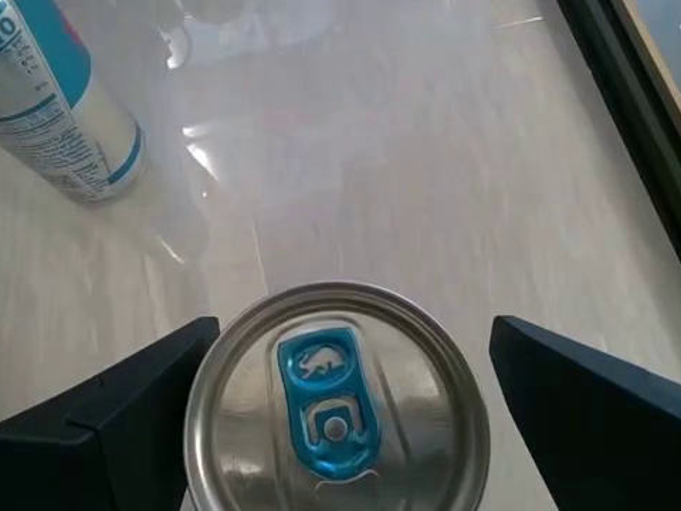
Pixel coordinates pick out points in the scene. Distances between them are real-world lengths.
Between point 241,335 and point 490,136, the distance is 8.0 inches.
Between point 544,408 and point 656,95, the distance is 9.1 inches.
Between point 196,474 and point 261,290, the distance is 5.7 inches.
